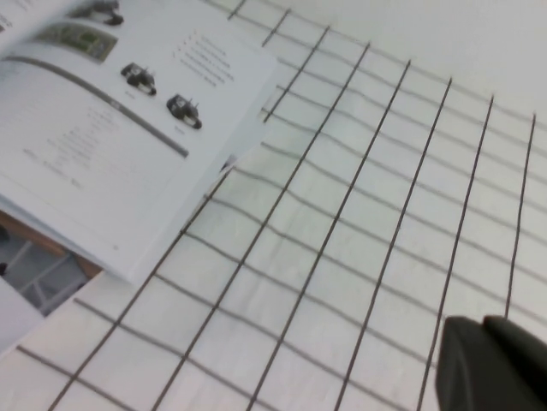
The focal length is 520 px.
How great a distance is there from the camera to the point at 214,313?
339 millimetres

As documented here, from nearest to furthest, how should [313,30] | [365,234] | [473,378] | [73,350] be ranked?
[473,378]
[73,350]
[365,234]
[313,30]

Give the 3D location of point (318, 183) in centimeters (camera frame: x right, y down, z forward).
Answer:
(3.8, -1.8, 43.3)

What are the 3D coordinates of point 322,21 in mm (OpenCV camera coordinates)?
(54, -202, 580)

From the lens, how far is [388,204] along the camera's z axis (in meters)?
0.437

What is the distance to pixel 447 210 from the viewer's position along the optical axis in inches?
17.67

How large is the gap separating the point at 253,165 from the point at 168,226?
3.90 inches

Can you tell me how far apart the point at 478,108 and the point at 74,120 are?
40.0 cm

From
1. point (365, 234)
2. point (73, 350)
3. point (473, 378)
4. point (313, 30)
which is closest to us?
point (473, 378)

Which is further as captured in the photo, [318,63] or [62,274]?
[318,63]

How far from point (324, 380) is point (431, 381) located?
7.5cm

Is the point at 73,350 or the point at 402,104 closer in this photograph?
the point at 73,350

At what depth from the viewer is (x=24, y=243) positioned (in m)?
0.333

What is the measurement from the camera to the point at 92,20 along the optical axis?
0.445 meters

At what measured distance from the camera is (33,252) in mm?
331

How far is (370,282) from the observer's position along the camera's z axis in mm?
383

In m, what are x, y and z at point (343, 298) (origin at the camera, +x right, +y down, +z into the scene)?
(0.050, 0.066, 0.370)

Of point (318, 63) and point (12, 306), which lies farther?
point (318, 63)

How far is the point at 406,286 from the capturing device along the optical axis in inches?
15.34

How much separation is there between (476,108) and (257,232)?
30.2 cm

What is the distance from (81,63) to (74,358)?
225 millimetres

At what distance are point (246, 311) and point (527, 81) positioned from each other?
0.401 m

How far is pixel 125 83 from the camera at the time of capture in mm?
411
